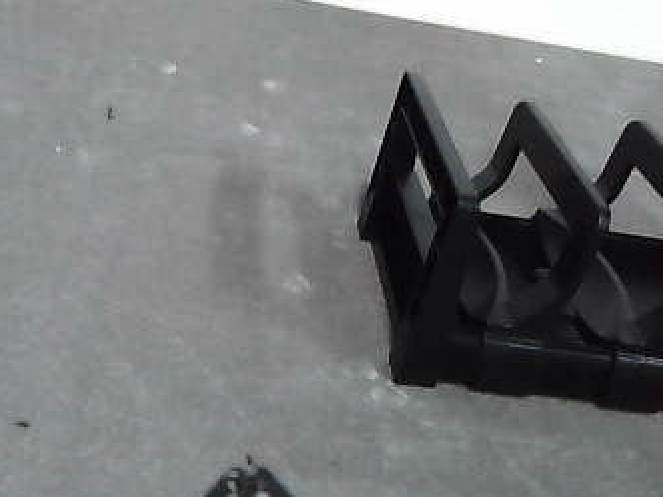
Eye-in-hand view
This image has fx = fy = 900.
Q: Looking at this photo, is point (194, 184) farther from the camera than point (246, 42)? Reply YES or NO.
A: NO.
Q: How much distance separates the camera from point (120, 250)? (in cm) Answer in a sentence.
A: I'd say 36.8 cm.
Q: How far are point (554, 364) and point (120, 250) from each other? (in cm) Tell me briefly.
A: Somewhere around 17.6 cm.
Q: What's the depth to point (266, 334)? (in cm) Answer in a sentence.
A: That's 34.4 cm.
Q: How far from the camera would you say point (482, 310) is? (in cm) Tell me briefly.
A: 34.8 cm, roughly.
